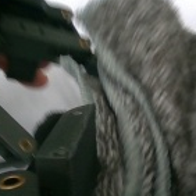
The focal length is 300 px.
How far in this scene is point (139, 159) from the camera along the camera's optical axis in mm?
120

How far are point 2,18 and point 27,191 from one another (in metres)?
0.123

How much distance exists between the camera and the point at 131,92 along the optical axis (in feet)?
0.501

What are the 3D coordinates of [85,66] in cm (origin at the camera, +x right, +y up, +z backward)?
(-0.6, 1.8, -17.7)

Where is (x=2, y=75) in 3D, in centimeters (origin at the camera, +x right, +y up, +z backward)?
(-9.2, 2.1, -31.2)

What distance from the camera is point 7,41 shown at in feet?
0.548

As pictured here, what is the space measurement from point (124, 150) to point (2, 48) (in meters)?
0.088

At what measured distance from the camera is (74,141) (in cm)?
8.1

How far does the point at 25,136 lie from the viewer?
13.8 cm

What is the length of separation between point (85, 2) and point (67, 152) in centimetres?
27.1

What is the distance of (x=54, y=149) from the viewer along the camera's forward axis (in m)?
0.077

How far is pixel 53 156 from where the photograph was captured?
7.3 cm

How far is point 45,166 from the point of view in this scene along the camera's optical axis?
0.073 meters

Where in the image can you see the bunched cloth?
(193, 152)
